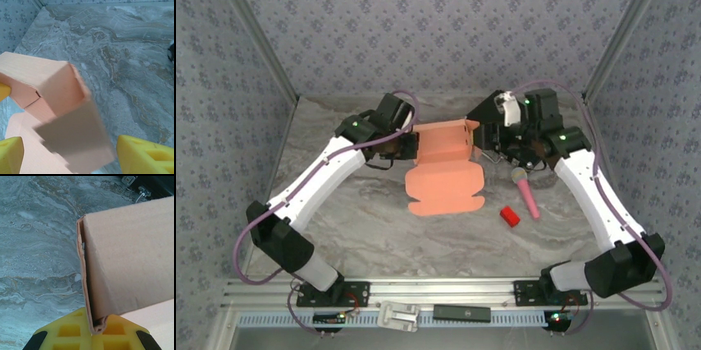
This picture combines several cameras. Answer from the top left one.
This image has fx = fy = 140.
Along the gripper's forward direction, how far do the fingertips have left to the paper box at pixel 60,92 (cm)? Round it. Digits only. -> 4
Along the gripper's own up/down axis, how far is the paper box at pixel 60,92 from the gripper's pointing line (cm)? Round it. Digits only. Count down as positive. -> -2
